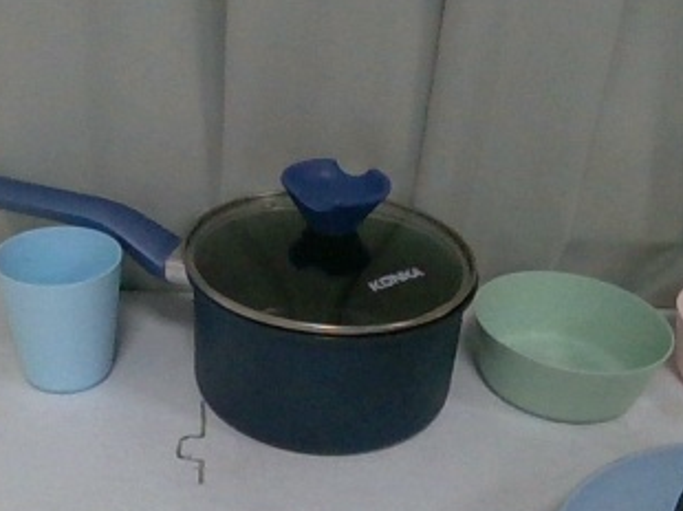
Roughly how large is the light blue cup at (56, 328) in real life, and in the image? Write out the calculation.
Physical size ≈ 10.3 cm
Endpoints: (56, 227), (56, 390)
Apparent size = 390 - 227 = 163 px
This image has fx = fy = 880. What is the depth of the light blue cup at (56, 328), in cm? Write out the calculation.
Distance from the camera = focal length × physical size / apparent size = 880 × 10.3 / 163 = 55.6 cm
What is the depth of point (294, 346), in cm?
46.2
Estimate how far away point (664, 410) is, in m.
0.548
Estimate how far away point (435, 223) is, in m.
0.544
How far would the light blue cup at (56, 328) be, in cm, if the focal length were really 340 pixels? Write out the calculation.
Distance from the camera = focal length × physical size / apparent size = 340 × 10.3 / 163 = 21.5 cm
